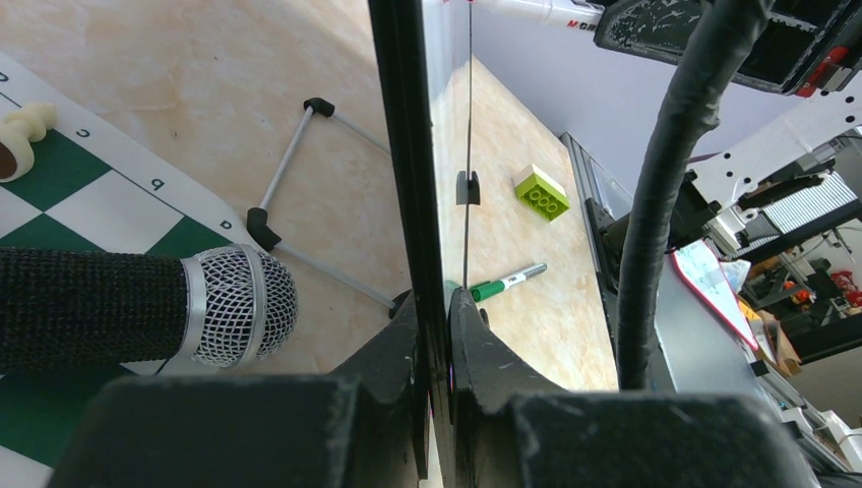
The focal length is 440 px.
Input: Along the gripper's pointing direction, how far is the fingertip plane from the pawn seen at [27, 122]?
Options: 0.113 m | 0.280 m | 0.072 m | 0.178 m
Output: 0.072 m
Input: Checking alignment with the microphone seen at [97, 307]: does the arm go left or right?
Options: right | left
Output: left
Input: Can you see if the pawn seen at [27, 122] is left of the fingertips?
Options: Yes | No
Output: Yes
